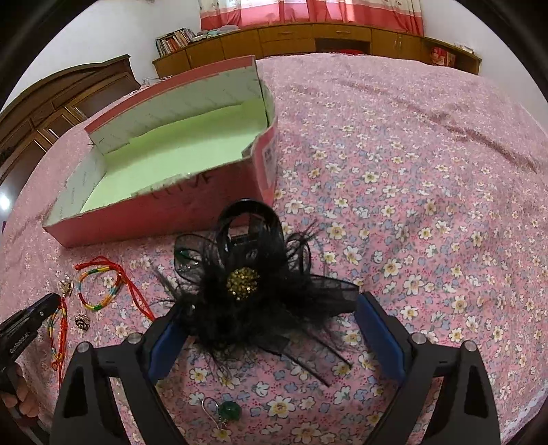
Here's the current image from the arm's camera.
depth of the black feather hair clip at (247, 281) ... 3.5 inches
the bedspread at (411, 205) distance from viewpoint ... 4.4 inches
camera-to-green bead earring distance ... 2.6 inches
